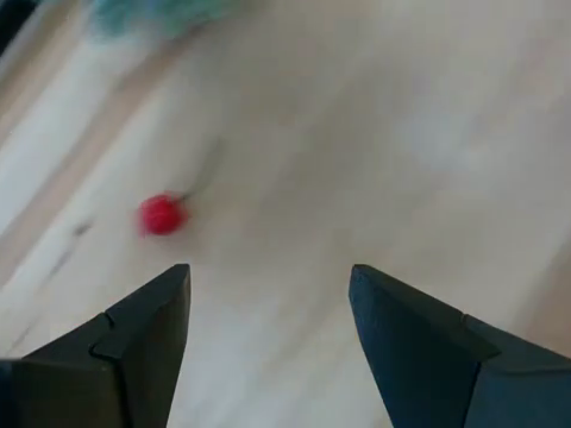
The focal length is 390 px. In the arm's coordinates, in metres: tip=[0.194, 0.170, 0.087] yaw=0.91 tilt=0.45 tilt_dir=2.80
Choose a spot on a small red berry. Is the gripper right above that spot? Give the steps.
Small red berry: pixel (162, 214)
Where the gripper would land: (291, 266)
Error right in the picture ≈ -0.068 m
Error up in the picture ≈ 0.029 m
Picture right, in the arm's axes = (cos(yaw), sin(yaw)) = (cos(0.91), sin(0.91)) = (0.614, 0.790)
Picture up, in the arm's axes = (-sin(yaw), cos(yaw)) = (-0.790, 0.614)
Move = error right * picture right + error up * picture up = -0.068 * (0.614, 0.790) + 0.029 * (-0.790, 0.614) = (-0.065, -0.036) m
New position = tip + move = (0.194, 0.170) + (-0.065, -0.036) = (0.129, 0.134) m
Distance to move = sqrt((-0.065)^2 + (-0.036)^2) = 0.074 m
Lined up (within 0.02 m)? 0.074 >= 0.02, so no
